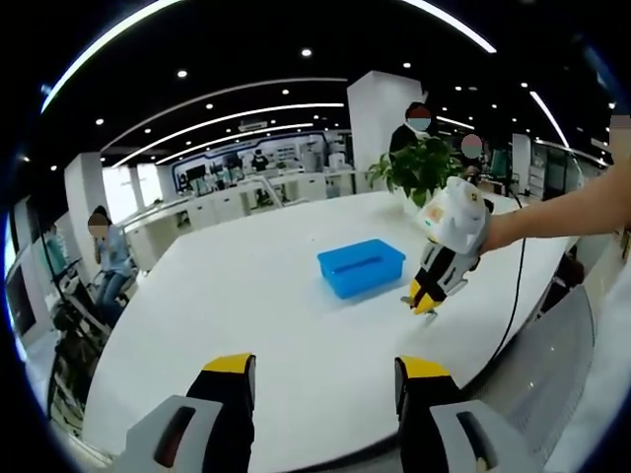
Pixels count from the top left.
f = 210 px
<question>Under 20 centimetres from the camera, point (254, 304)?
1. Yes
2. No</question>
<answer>2. No</answer>
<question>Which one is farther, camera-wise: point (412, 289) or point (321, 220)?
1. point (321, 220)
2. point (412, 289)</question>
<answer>1. point (321, 220)</answer>
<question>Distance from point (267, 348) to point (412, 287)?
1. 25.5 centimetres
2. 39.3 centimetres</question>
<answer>1. 25.5 centimetres</answer>
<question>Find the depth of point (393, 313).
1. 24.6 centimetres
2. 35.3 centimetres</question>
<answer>2. 35.3 centimetres</answer>
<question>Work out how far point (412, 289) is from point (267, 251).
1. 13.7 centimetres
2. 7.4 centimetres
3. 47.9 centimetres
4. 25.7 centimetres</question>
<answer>3. 47.9 centimetres</answer>
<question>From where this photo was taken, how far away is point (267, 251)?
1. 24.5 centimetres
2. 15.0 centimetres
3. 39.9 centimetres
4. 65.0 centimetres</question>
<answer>4. 65.0 centimetres</answer>
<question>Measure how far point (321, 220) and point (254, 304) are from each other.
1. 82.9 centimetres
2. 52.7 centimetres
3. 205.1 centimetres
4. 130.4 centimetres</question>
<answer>2. 52.7 centimetres</answer>
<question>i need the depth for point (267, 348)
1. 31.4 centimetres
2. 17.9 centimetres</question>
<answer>1. 31.4 centimetres</answer>
